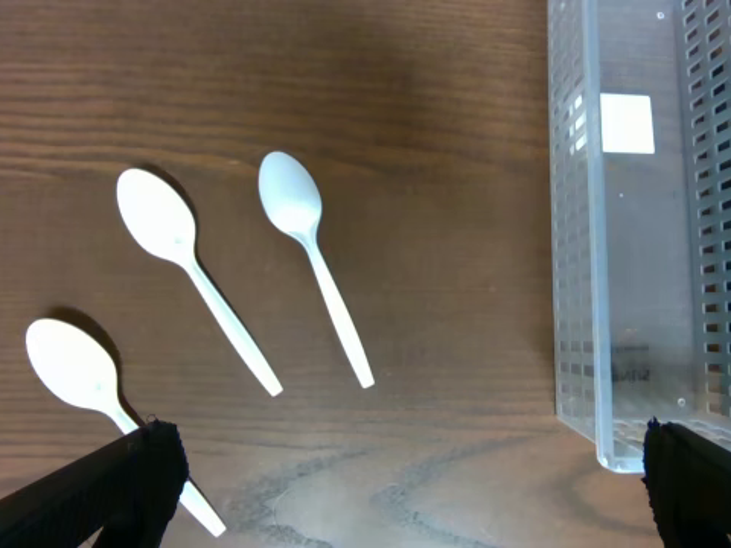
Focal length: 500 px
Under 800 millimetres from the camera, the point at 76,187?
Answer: Yes
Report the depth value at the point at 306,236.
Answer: 331 millimetres
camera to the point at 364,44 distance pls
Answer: 351 millimetres
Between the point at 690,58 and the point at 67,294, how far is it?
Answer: 453 millimetres
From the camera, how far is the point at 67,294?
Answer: 326 millimetres
